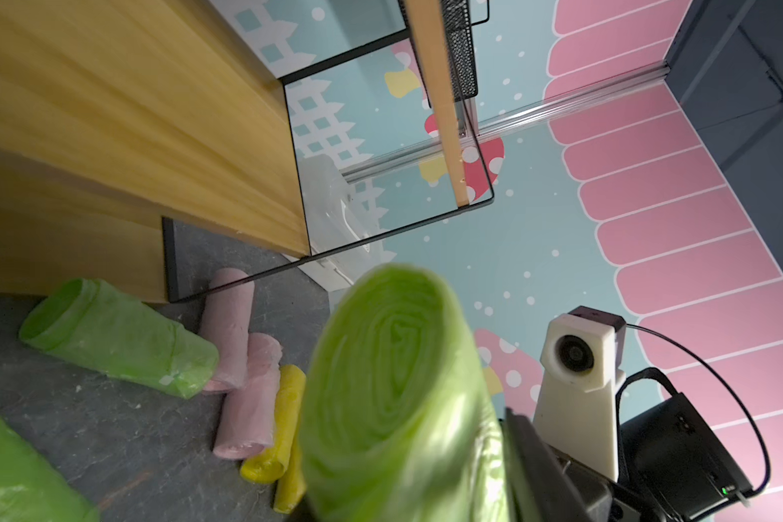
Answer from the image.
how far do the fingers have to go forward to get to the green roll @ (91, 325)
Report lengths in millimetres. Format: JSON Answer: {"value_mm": 138}
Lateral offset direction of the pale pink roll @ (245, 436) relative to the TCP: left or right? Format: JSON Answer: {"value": "left"}
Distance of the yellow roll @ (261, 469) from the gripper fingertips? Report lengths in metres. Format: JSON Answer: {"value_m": 0.415}
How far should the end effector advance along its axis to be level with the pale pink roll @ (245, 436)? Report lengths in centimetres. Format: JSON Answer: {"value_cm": 17.9}
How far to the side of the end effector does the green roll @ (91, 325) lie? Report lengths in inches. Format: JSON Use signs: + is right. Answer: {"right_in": -10.2}
